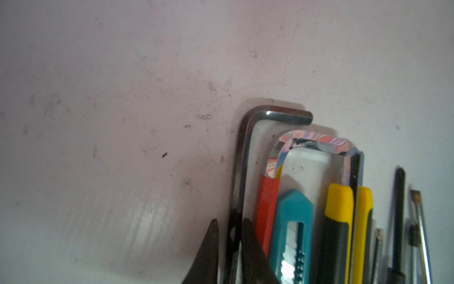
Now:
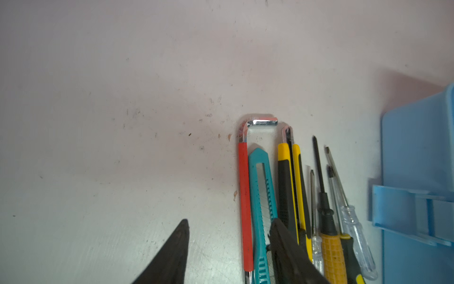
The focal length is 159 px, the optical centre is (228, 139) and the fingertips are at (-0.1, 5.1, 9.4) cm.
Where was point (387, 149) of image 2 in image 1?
out of view
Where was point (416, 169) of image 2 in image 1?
out of view
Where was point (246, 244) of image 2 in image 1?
out of view
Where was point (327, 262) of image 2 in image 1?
out of view
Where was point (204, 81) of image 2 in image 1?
[200, 42]
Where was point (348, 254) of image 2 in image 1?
out of view
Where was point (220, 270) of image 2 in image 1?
out of view
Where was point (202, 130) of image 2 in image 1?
[191, 147]
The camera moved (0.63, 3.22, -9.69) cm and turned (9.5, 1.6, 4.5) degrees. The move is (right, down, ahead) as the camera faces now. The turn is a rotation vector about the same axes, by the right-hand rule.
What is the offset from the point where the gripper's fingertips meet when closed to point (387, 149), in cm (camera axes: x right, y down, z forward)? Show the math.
Same point in image 1: out of view, so can't triangulate
Estimated depth ≈ 21.4 cm
Right of the camera = (x − centre x) × depth / focal length = (387 − 228) × 21.4 / 159 = 21.4 cm
Down from the camera = (y − centre y) × depth / focal length = (149 − 139) × 21.4 / 159 = 1.3 cm
From the fingertips = (right, down, depth) − fingertips = (21.4, 1.3, 21.4) − (-0.1, 5.1, 9.4) = (21.5, -3.8, 12.0) cm
If I closed now, would that point be between the fingertips? no
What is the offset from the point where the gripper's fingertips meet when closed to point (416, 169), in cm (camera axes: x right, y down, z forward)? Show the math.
Same point in image 1: out of view, so can't triangulate
Estimated depth ≈ 17.6 cm
Right of the camera ≈ 20.9 cm
Down from the camera ≈ 3.1 cm
From the fingertips = (right, down, depth) − fingertips = (20.9, 3.1, 17.6) − (-0.1, 5.1, 9.4) = (21.0, -2.0, 8.2) cm
If I closed now, would that point be between the fingertips? no
